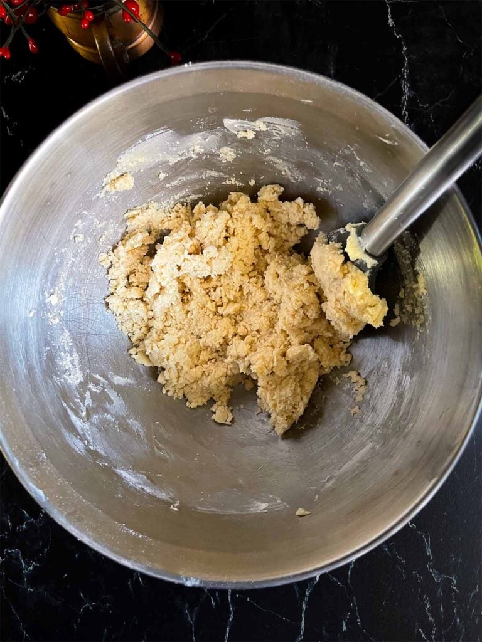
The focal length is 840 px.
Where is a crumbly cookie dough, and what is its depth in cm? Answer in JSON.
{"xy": [230, 302], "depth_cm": 49.0}
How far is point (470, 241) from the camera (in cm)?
42.3
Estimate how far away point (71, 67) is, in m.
0.519
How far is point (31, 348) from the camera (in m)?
0.463
